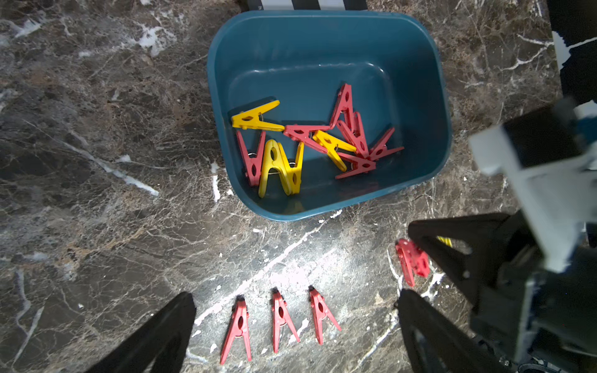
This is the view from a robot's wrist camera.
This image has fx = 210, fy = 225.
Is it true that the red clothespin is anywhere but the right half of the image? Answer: No
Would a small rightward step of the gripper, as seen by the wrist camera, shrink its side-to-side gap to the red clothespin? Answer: Yes
